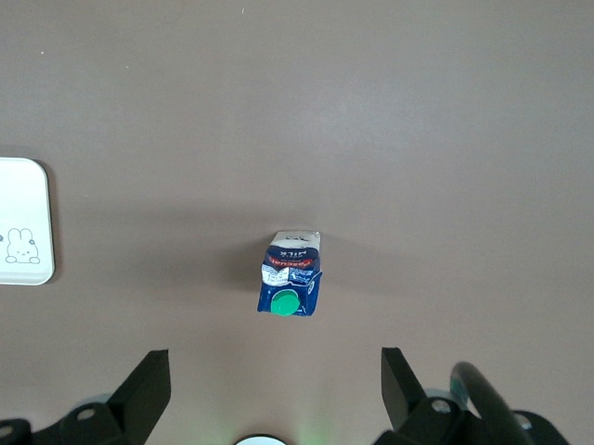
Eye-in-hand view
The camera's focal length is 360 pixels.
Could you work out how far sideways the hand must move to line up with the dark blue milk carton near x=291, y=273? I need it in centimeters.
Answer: Right 0.5 centimeters
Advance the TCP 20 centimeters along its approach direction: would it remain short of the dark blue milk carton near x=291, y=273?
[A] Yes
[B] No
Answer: A
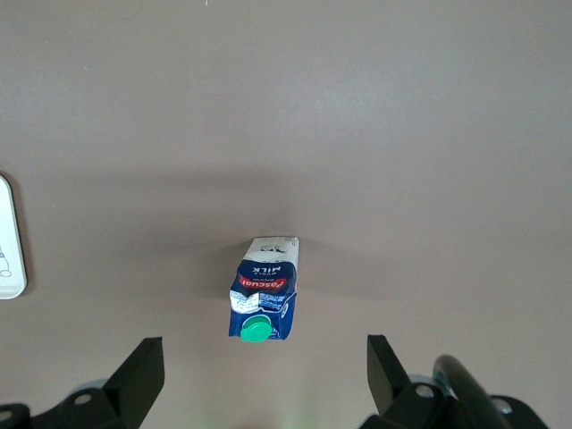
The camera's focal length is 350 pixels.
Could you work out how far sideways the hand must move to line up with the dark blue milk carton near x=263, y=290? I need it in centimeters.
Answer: Left 1.5 centimeters
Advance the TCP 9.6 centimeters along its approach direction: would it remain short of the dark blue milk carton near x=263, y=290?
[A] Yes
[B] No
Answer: A
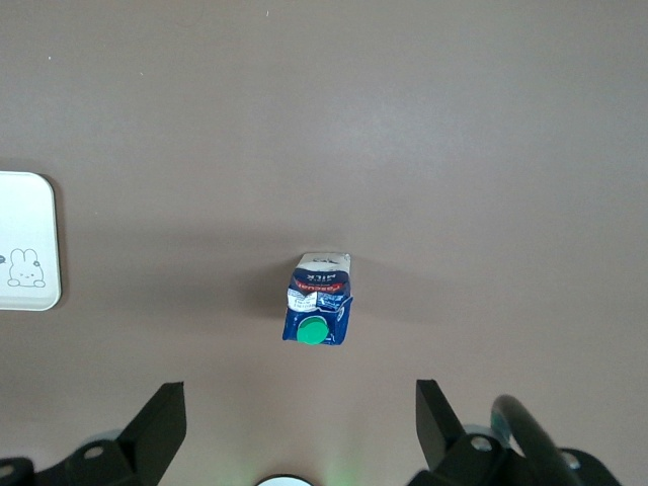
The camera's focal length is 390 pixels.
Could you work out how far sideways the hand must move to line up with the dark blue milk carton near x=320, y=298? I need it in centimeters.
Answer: Right 0.7 centimeters
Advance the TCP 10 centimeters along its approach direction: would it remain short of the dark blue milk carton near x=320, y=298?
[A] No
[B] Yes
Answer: B
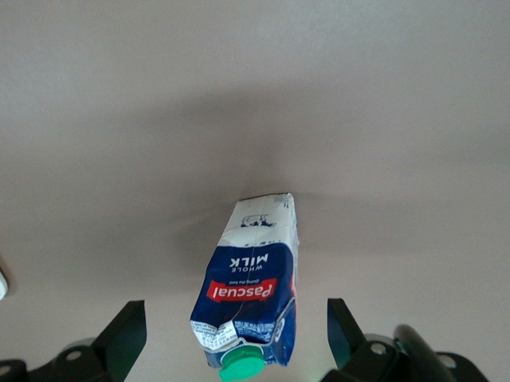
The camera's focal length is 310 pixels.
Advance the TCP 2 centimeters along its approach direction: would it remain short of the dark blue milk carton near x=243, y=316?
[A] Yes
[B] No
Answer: A
